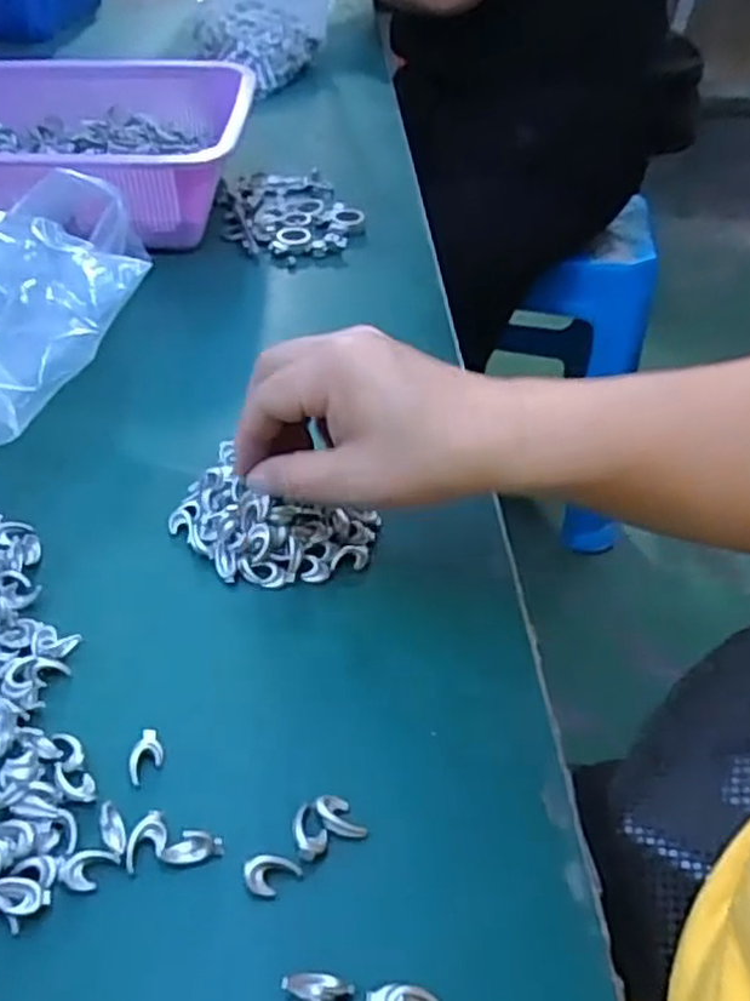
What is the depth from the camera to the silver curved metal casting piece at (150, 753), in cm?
31.5
